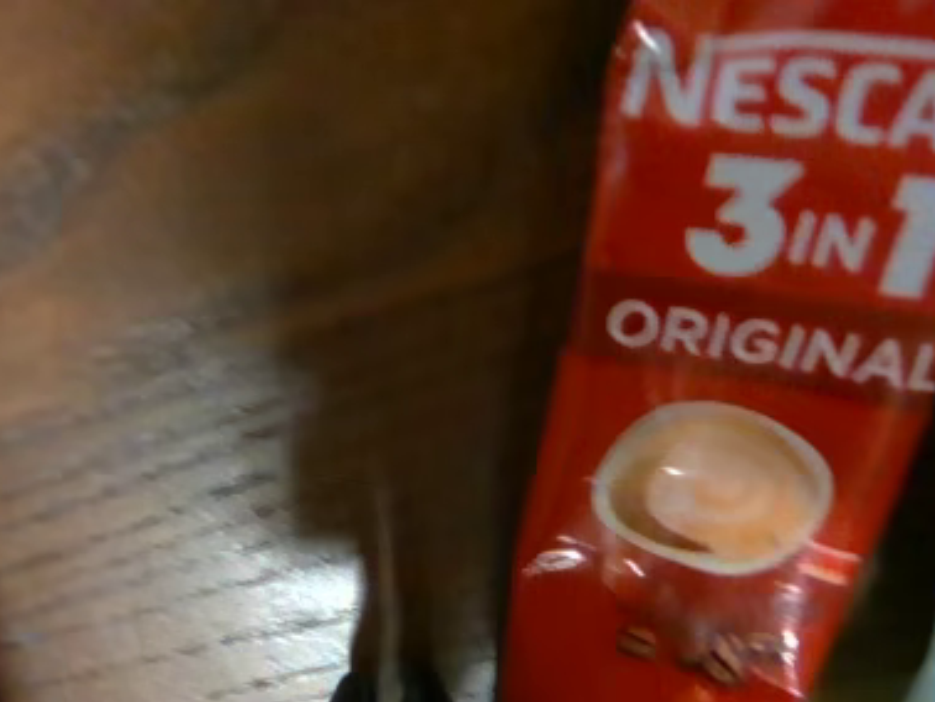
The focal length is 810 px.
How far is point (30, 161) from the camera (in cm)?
7.4
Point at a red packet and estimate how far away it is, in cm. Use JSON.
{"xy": [837, 134], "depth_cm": 5.7}
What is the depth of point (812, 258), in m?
0.060
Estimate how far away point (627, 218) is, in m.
0.062
